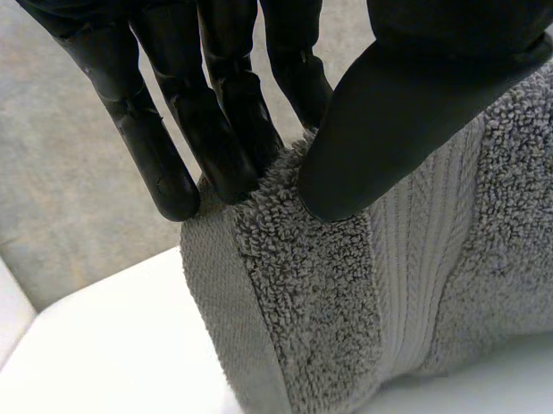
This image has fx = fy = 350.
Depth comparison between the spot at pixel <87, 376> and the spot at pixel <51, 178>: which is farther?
the spot at pixel <51, 178>

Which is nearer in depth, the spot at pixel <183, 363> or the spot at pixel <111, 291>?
the spot at pixel <183, 363>

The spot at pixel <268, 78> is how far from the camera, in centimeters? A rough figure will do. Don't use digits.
seventy-four centimetres

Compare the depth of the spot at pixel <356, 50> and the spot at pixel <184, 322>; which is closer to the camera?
the spot at pixel <184, 322>

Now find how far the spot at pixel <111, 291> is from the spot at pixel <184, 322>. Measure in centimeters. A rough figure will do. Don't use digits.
twenty-six centimetres

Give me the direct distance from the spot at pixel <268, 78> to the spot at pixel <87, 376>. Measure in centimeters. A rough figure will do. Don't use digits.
sixty-one centimetres

